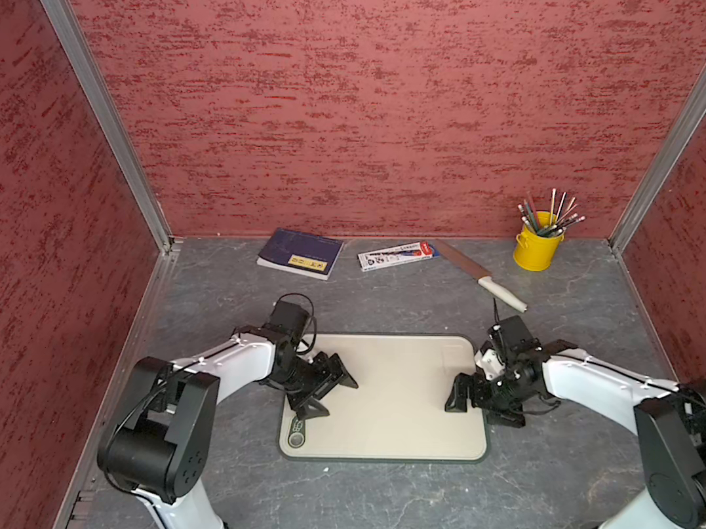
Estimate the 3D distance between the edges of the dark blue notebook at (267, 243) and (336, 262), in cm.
18.7
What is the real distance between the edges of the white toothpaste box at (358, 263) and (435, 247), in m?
0.205
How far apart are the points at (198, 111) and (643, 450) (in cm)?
97.6
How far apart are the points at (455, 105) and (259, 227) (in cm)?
57.7
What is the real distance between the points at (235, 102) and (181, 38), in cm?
14.6
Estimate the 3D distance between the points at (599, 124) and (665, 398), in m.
0.711
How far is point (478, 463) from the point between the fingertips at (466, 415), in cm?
8.8
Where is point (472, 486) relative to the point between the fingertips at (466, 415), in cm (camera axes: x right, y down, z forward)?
-0.1, 10.9, -5.9
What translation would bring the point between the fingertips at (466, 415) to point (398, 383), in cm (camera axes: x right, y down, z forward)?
-12.6, -5.0, 5.5
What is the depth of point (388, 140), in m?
1.037
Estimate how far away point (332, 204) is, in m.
1.182
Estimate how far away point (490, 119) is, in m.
1.002
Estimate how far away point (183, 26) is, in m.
0.861
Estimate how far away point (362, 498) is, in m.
0.835
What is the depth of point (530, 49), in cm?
89.0
